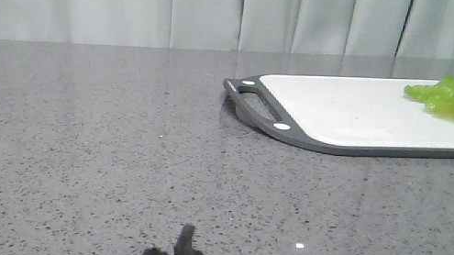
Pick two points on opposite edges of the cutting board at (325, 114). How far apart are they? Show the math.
Physical size ≈ 22.3 cm
Edge pixels: (234, 112), (449, 119)
Size in the image = √((449 − 234)² + (119 − 112)²) = 215 px
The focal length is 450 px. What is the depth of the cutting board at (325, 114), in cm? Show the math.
Depth = focal length × physical size ÷ size in the image = 450 × 22.3 ÷ 215 = 46.7 cm
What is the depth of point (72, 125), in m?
0.409
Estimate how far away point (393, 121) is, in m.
0.451
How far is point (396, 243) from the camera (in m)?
0.269
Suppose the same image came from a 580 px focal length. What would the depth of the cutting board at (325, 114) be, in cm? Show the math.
Depth = focal length × physical size ÷ size in the image = 580 × 22.3 ÷ 215 = 60.2 cm
